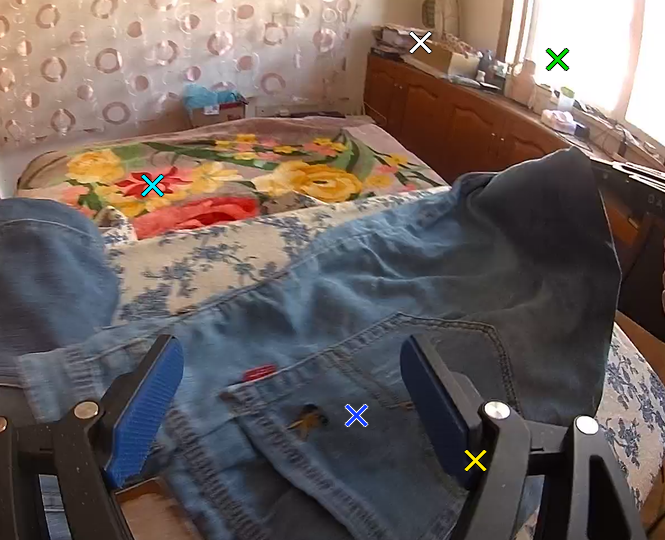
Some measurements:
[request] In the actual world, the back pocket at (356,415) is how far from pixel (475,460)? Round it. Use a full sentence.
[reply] A string stretched from the back pocket at (356,415) to pixel (475,460) would measure 12 centimeters.
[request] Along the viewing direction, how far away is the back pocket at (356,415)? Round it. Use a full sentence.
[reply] The distance from the camera to the back pocket at (356,415) is 17 centimeters.
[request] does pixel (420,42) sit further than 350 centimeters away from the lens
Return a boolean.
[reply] false
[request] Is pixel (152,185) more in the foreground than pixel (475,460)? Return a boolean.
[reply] false
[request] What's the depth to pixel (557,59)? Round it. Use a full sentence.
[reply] The distance between the lens and pixel (557,59) is 117 centimeters.
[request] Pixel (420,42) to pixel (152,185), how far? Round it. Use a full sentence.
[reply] The straight-line distance between pixel (420,42) and pixel (152,185) is 153 centimeters.
